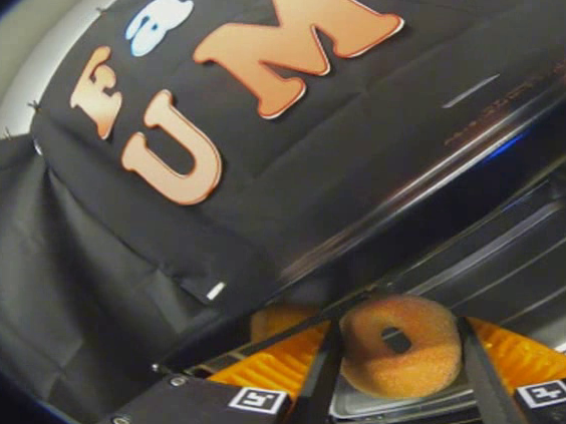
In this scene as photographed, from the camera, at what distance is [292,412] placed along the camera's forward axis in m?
0.081

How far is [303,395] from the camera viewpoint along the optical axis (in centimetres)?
9.1

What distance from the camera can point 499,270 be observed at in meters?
0.191

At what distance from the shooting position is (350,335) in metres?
0.134

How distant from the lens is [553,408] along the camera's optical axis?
44mm

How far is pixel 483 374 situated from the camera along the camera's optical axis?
0.082 metres

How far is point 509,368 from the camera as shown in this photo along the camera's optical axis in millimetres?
78

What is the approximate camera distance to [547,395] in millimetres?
51

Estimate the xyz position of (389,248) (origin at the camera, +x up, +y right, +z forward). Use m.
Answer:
(-0.013, 0.033, 0.098)

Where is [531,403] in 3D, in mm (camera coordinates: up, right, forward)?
(-61, 58, 51)

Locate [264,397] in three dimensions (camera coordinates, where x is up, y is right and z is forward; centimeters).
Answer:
(-6.2, -1.1, 8.1)

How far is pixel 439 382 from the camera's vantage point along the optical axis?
0.348ft
